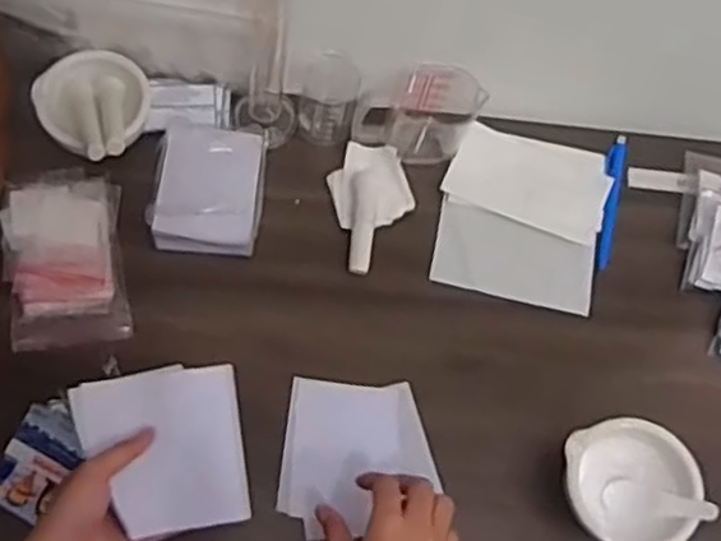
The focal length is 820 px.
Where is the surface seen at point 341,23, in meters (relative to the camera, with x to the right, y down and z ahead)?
(-0.020, -0.220, 0.746)

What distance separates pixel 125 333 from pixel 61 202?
0.130 m

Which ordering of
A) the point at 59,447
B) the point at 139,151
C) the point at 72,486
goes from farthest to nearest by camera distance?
the point at 139,151
the point at 59,447
the point at 72,486

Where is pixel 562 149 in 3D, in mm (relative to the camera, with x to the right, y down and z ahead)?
(188, -114, 817)

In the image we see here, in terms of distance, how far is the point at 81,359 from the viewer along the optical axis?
673 millimetres

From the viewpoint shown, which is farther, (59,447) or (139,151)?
(139,151)

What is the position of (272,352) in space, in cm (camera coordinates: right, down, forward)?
(-7.7, 7.1, 69.7)

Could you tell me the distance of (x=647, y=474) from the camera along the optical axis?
69.0 centimetres

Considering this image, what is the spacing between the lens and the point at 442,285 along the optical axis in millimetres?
745

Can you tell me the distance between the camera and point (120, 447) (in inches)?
21.75

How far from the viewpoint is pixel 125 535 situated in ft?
1.767

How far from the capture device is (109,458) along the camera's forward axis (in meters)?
0.539

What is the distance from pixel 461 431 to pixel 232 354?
0.665 feet

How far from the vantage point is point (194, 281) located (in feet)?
2.327

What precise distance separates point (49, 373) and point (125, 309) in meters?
0.083

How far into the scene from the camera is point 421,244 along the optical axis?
29.66 inches

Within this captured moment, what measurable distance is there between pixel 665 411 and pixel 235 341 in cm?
37.7

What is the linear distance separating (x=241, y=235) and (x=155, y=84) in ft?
0.579

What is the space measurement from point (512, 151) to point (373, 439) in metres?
0.310

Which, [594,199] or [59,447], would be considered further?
[594,199]

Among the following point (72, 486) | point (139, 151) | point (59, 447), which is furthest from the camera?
point (139, 151)

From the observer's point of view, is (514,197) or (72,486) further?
(514,197)

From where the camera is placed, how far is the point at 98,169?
0.714 meters
